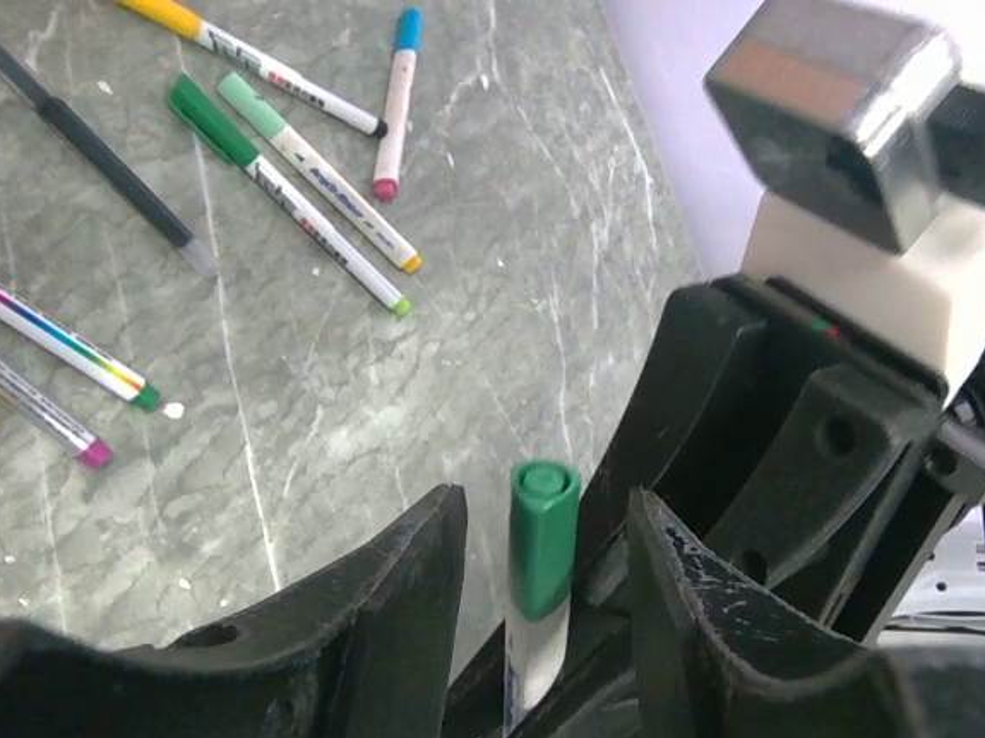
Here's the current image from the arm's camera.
Operator: The loose pens at pixel x=298, y=163 closer than 0.4 m to the fingertips? Write 1 for yes and 0 for no.
Robot: 1
